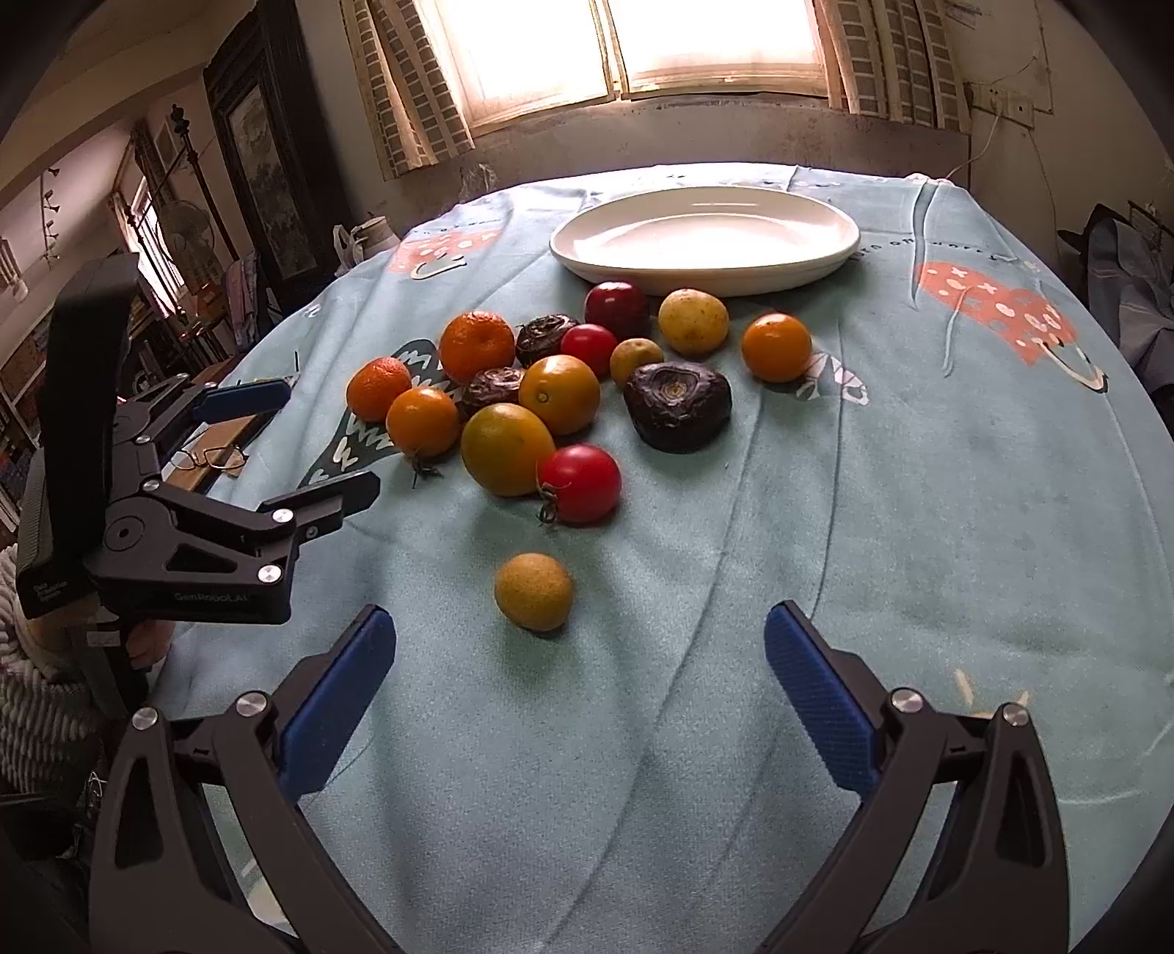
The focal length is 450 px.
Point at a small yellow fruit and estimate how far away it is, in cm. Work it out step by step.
Location: (534, 591)
Edges: (495, 579), (573, 605)
Span in pixels = sqrt((573 - 495)^2 + (605 - 579)^2) = 82 px
Real span: about 2.7 cm
Distance from the camera = focal length * real span / span in pixels = 450 * 2.7 / 82 = 14.8 cm
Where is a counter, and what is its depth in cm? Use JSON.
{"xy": [918, 514], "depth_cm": 13.5}
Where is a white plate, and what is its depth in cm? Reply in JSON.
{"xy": [705, 239], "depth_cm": 35.0}
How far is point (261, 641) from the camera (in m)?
0.17
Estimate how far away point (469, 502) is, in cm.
20.0
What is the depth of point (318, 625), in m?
0.17
